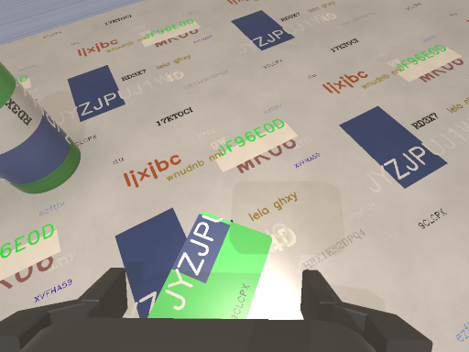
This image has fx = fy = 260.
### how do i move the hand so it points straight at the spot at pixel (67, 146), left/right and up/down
Left 11.8 centimeters, then up 7.7 centimeters

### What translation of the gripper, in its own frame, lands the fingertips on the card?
Left 0.1 centimeters, then up 0.1 centimeters, then forward 1.7 centimeters

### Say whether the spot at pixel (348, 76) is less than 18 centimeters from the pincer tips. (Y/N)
N

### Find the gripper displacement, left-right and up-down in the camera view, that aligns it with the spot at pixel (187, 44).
Left 4.1 centimeters, then up 18.5 centimeters

